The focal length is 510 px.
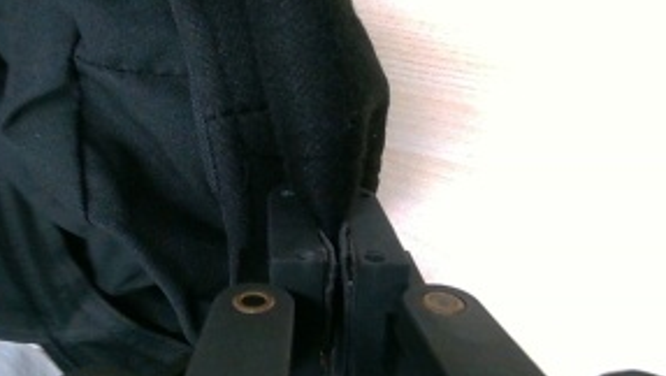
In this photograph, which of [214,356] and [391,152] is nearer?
[214,356]

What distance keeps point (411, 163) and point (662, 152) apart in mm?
97

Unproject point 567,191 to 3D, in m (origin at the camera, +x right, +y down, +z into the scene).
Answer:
(0.098, 0.001, 0.226)

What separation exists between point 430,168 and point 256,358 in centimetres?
18.1

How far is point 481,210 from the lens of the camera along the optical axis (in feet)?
0.767

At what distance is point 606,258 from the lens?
23.1 cm

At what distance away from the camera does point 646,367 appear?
0.787ft

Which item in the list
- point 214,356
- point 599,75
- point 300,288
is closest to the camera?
point 214,356

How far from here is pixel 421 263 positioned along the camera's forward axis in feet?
0.801

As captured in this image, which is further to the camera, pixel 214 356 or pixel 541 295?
pixel 541 295

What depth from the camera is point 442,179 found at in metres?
0.233

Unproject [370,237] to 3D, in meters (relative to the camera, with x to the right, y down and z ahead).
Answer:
(0.006, 0.009, 0.088)

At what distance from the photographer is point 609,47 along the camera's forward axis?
0.211m

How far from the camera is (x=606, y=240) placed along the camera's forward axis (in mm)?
229

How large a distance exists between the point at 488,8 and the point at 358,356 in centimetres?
17.5

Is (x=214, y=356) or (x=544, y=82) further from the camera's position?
(x=544, y=82)

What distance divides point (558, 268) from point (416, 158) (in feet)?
0.257

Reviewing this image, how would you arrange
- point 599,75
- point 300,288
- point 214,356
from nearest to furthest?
point 214,356
point 300,288
point 599,75

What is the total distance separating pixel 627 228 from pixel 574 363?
6.7 centimetres

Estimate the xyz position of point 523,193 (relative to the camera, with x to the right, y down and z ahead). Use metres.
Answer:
(0.081, 0.003, 0.229)

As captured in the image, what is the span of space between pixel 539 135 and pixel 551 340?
0.095m

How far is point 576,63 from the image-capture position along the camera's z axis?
0.214 m

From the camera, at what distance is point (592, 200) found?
0.226 meters
